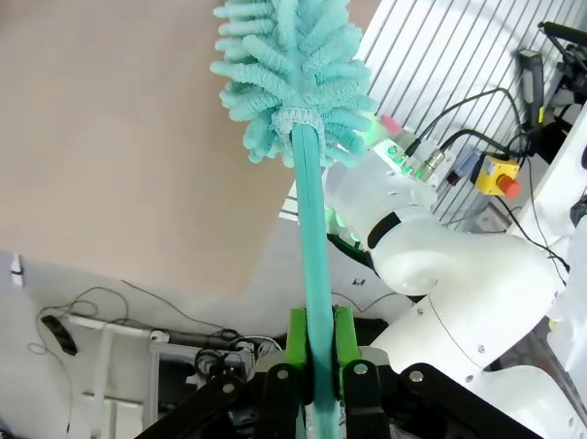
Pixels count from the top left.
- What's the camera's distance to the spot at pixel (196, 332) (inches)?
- About 72.7 in
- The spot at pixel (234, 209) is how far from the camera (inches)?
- About 17.8 in
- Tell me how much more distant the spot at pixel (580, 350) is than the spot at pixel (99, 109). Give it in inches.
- About 11.2 in
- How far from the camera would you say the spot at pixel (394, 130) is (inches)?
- About 21.9 in
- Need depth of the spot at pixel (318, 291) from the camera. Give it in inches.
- About 4.9 in
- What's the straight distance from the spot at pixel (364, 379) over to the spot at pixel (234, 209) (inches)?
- About 14.9 in
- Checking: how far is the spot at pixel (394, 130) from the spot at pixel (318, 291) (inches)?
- About 19.3 in
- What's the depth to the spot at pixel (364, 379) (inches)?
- About 3.7 in
